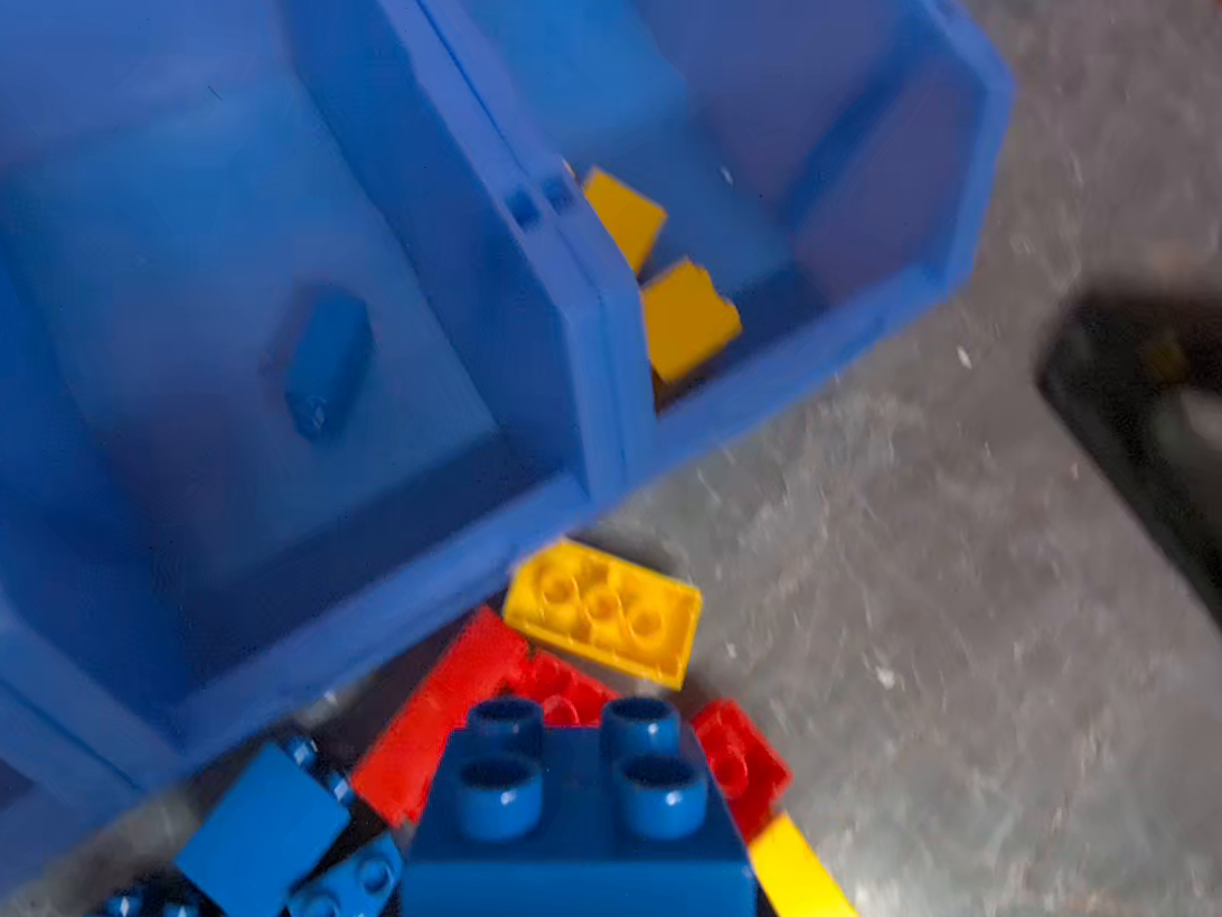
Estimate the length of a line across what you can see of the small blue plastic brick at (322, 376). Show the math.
Real size ≈ 4.8 cm
Endpoints: (299, 432), (356, 297)
Size in pixels = √((356 − 299)² + (432 − 297)²) = 147 px
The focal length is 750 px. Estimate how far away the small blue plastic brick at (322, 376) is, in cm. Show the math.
Distance from the camera = focal length × real size ÷ size in pixels = 750 × 4.8 ÷ 147 = 24.5 cm
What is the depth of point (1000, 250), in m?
0.354
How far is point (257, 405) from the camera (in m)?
0.276
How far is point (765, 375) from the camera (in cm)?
25.4
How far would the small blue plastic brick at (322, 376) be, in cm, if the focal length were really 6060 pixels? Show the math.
Distance from the camera = focal length × real size ÷ size in pixels = 6060 × 4.8 ÷ 147 = 197.9 cm
